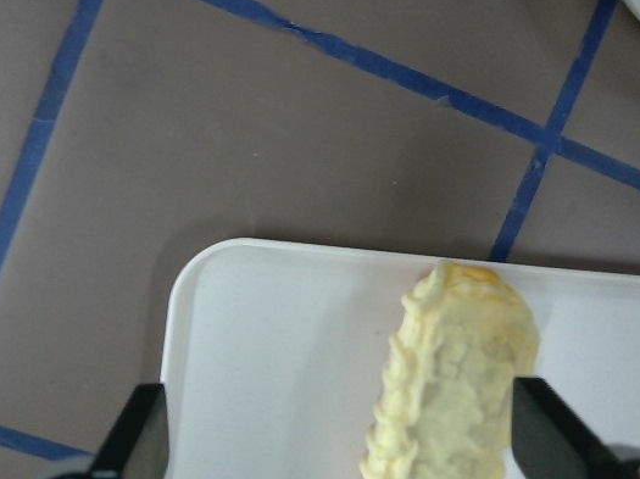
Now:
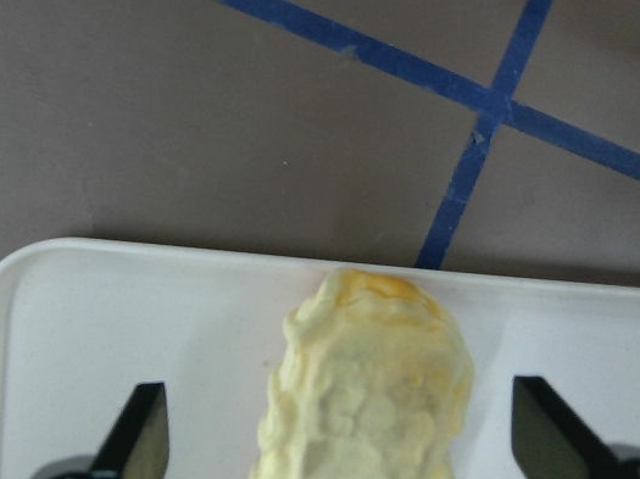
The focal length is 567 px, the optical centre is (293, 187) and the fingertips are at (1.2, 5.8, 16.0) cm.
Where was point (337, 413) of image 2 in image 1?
[446, 362]
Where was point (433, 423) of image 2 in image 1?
[513, 370]
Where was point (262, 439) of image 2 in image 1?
[389, 382]
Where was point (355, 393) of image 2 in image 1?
[459, 348]
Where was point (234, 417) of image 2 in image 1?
[353, 371]
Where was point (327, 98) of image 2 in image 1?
[426, 134]
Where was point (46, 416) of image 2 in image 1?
[215, 372]
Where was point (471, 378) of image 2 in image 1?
[538, 339]
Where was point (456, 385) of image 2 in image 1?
[529, 344]
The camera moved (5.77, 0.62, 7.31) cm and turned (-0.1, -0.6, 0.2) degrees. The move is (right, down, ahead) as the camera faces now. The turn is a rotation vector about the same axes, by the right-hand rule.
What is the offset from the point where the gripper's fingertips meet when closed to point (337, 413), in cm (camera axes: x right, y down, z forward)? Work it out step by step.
In image 1: (446, 362)
Lens distortion: small
Without the rotation = (446, 362) rotated by (0.1, 0.6, -0.2) degrees = (453, 361)
Shift in x = 453 - 337 = 116 px
Pixels from centre = 453 - 293 = 160 px
Depth = (focal length × move right - pixels from centre × move ahead) / shift = (567 × 5.77 - 160 × 7.31) / 116 = (3271.59 - 1169.6) / 116 = 2101.99 / 116 = 18.1 cm
Right of the camera = (x - centre x) × depth / focal length = (337 - 293) × 18.1 / 567 = 1.4 cm
Down from the camera = (y - centre y) × depth / focal length = (413 - 187) × 18.1 / 567 = 7.2 cm
Offset = (right, down, depth) - fingertips = (1.4, 7.2, 18.1) - (1.2, 5.8, 16.0) = (0.2, 1.4, 2.1) cm
Between the fingers? no
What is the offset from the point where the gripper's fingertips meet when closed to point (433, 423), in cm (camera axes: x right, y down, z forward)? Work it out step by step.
In image 1: (513, 370)
Lens distortion: small
Without the rotation = (513, 370) rotated by (0.1, 0.6, -0.2) degrees = (520, 369)
Shift in x = 520 - 433 = 87 px
Pixels from centre = 520 - 293 = 227 px
Depth = (focal length × move right - pixels from centre × move ahead) / shift = (567 × 5.77 - 227 × 7.31) / 87 = (3271.59 - 1659.37) / 87 = 1612.22 / 87 = 18.5 cm
Right of the camera = (x - centre x) × depth / focal length = (433 - 293) × 18.5 / 567 = 4.6 cm
Down from the camera = (y - centre y) × depth / focal length = (423 - 187) × 18.5 / 567 = 7.7 cm
Offset = (right, down, depth) - fingertips = (4.6, 7.7, 18.5) - (1.2, 5.8, 16.0) = (3.4, 1.9, 2.5) cm
Between the fingers? no
